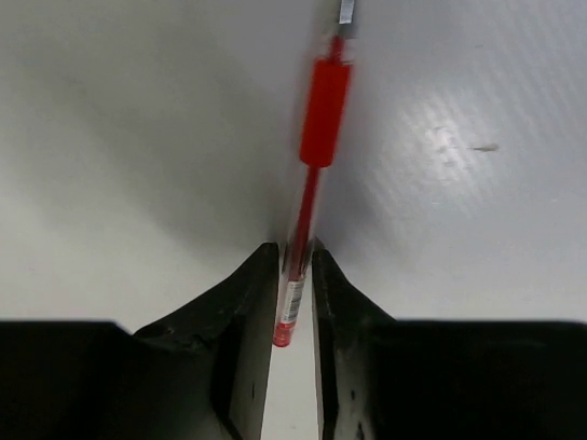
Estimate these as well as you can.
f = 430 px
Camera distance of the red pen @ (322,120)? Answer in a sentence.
The red pen @ (322,120) sits about 11.5 cm away.
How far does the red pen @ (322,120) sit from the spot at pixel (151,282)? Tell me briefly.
Close to 9.6 cm.
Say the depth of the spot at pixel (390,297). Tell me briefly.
Roughly 15.7 cm.
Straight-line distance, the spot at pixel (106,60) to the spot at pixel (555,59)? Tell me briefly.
roughly 12.0 cm
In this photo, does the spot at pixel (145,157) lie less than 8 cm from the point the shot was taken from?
No.
